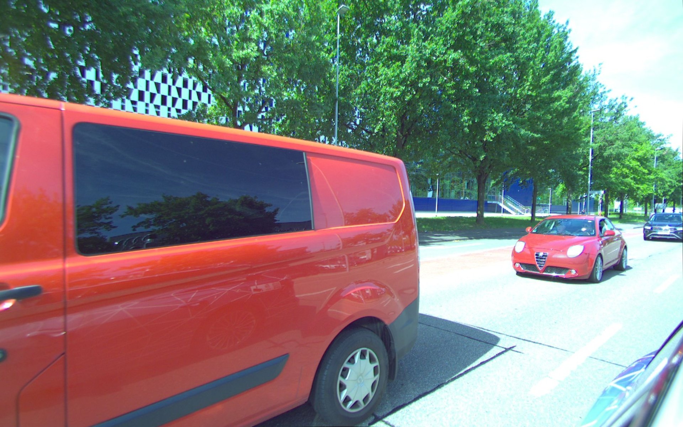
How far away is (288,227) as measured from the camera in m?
2.10

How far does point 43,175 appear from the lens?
56.3 inches

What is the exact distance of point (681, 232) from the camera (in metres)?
18.5

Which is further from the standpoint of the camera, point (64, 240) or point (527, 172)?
point (527, 172)

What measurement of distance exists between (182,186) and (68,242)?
728mm

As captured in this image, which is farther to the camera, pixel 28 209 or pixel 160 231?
pixel 160 231

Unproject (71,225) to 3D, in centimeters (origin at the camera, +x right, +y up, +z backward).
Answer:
(-109, -6, -145)

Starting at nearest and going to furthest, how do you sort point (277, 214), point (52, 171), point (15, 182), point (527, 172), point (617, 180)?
1. point (15, 182)
2. point (52, 171)
3. point (277, 214)
4. point (527, 172)
5. point (617, 180)

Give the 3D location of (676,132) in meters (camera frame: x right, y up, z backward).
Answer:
(50.94, 11.07, -53.02)

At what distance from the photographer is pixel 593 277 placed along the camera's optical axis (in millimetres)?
7528

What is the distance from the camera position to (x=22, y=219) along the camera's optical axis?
1345 millimetres

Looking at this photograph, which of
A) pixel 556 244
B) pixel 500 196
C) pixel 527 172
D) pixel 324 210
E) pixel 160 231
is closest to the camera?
pixel 160 231

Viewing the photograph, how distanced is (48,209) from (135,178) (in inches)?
14.6

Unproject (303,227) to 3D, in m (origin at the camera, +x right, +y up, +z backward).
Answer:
(-0.20, -0.10, -2.14)

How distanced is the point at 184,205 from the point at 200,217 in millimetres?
108

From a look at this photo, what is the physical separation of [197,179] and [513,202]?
2646 inches

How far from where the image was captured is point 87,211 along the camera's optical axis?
1.55 metres

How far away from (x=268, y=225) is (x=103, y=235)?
0.82 m

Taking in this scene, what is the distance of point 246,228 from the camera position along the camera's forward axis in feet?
6.25

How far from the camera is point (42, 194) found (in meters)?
1.41

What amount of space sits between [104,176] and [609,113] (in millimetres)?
45697

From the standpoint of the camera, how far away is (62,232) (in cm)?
144
